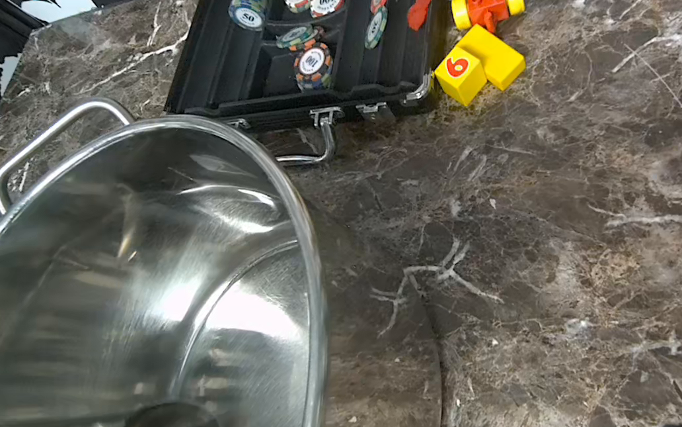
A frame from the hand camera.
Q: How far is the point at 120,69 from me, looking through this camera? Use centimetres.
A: Around 63.8 centimeters
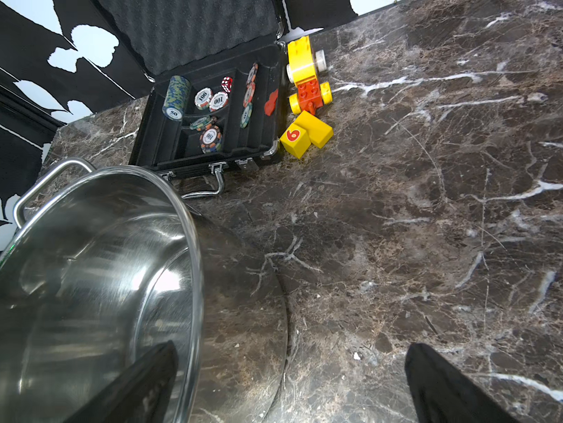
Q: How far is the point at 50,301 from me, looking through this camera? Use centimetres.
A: Around 25.7 centimeters
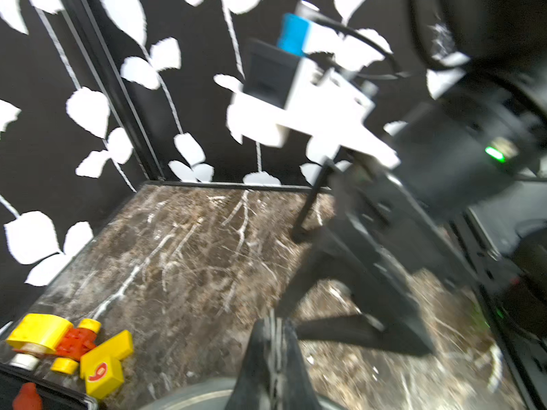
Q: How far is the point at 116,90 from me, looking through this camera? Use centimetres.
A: Around 54.6 centimeters
